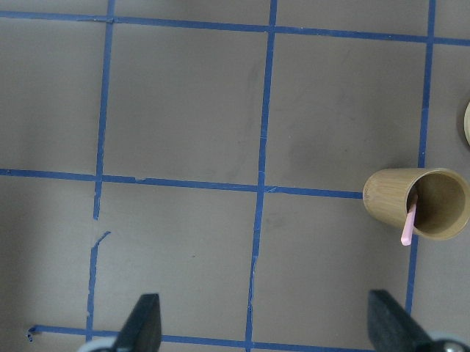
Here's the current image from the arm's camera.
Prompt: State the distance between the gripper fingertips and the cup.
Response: 37.0 cm

